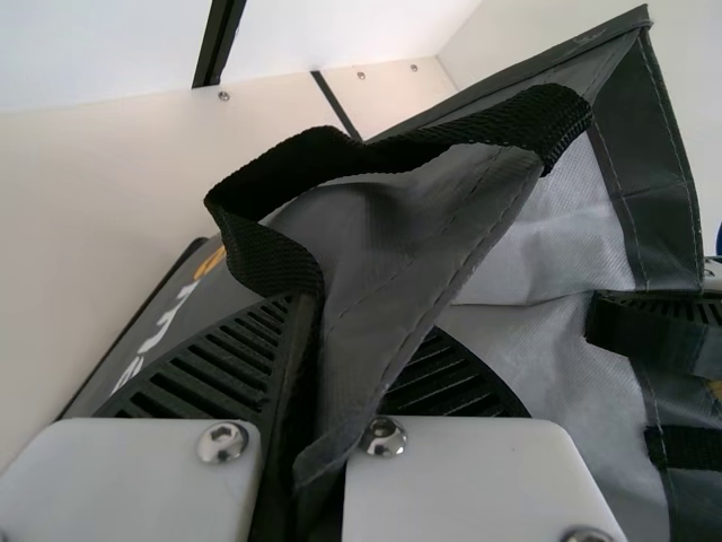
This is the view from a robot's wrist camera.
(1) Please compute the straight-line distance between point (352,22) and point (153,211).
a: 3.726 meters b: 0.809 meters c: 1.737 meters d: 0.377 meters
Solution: d: 0.377 meters
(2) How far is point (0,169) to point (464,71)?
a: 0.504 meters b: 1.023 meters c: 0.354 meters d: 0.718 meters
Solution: d: 0.718 meters
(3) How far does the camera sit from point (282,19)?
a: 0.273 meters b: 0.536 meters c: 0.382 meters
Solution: b: 0.536 meters
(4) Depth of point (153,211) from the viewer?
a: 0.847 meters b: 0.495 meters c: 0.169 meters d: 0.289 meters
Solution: b: 0.495 meters
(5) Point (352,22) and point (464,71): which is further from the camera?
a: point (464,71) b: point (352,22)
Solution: a: point (464,71)
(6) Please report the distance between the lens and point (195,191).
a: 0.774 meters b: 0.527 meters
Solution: b: 0.527 meters
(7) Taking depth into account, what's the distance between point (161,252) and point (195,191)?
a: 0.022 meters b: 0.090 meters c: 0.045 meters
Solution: b: 0.090 meters
